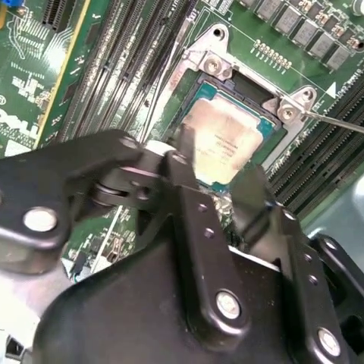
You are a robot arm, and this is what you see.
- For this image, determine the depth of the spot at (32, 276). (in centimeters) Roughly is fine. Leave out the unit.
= 6
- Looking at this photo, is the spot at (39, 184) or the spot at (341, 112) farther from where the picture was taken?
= spot at (341, 112)
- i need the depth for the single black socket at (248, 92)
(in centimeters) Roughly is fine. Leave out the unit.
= 15
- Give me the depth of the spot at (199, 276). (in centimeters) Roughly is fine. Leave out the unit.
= 6
